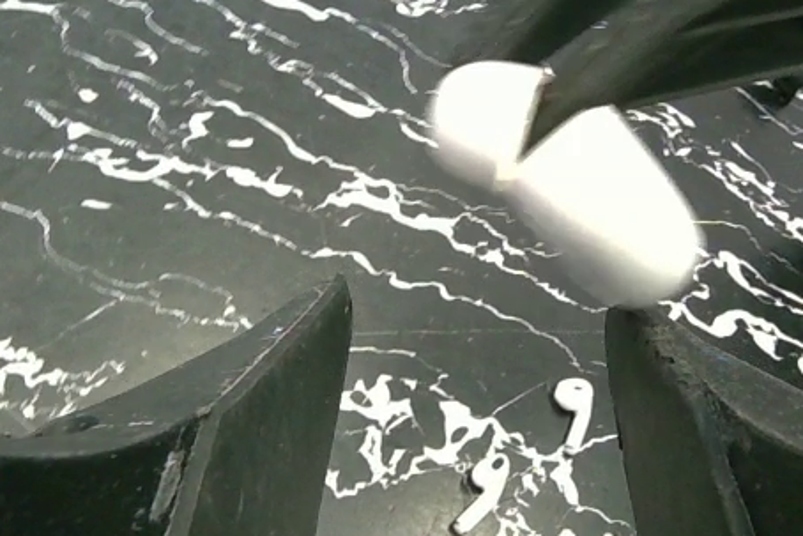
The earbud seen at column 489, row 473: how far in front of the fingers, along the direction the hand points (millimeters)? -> 18 mm.
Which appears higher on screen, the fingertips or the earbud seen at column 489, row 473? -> The fingertips.
